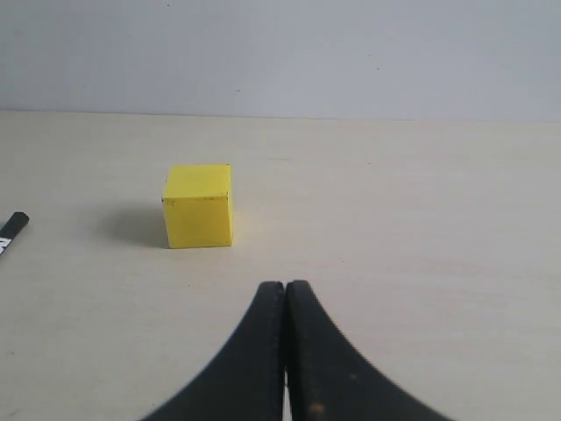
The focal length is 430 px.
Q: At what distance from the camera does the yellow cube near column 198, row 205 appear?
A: 37.3 cm.
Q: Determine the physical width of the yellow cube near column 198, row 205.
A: 5.8 cm.
